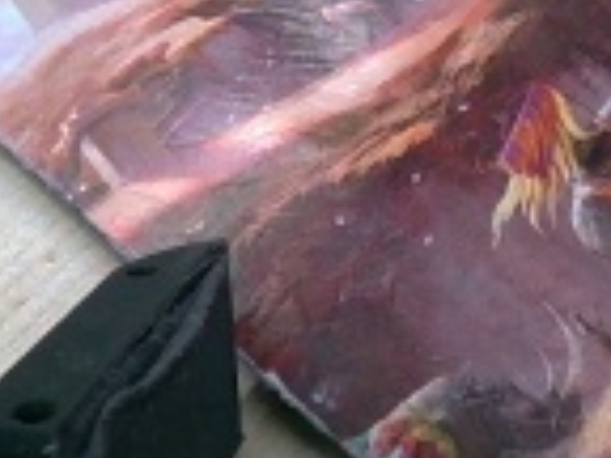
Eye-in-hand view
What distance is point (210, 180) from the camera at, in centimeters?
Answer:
approx. 11.5 cm
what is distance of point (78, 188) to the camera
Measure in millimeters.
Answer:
approx. 117 mm
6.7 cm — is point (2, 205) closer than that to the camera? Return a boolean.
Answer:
false
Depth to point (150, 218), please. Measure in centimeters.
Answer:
approx. 11.4 cm
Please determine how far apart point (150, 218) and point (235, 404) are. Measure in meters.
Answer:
approx. 0.033 m
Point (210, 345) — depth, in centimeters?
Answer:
approx. 8.1 cm
